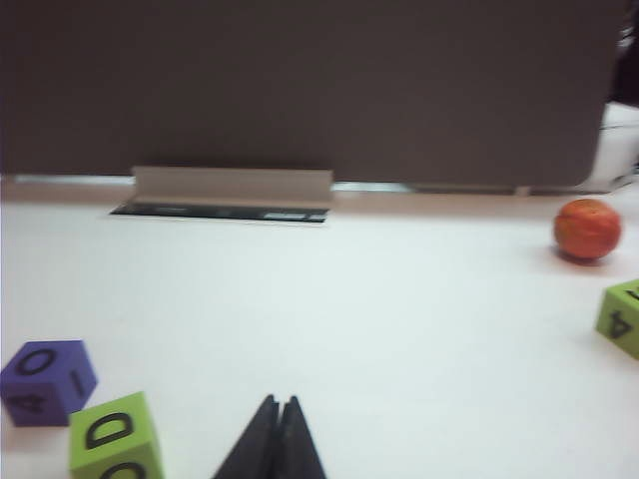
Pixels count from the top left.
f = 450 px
How far must the jaws travel forward to reach the level of the green block seen at (113, 438)?
12.6 centimetres
How far must the jaws travel forward to reach the level of the purple block seen at (44, 380)?
17.9 centimetres
Work out how much the end effector should move sideways and vertically to point at the green block seen at (113, 438).
left: 13.6 centimetres / down: 19.4 centimetres
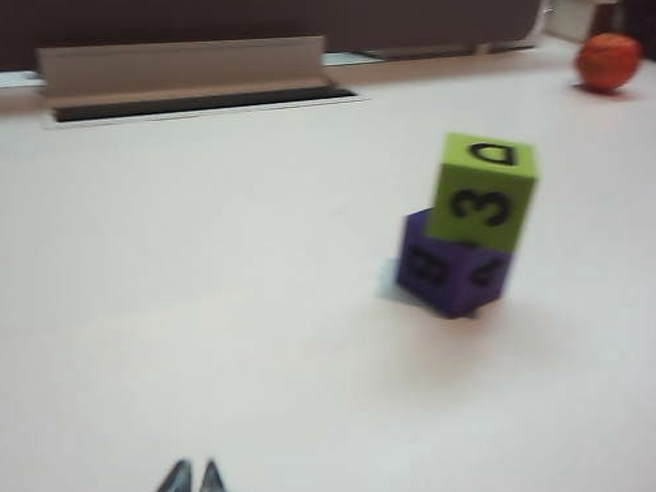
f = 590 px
How far must the jaws travel forward to reach the level of the purple block seen at (451, 268)?
24.0 centimetres
How far must the jaws travel forward to reach the level of the green block seen at (482, 191)?
23.9 centimetres
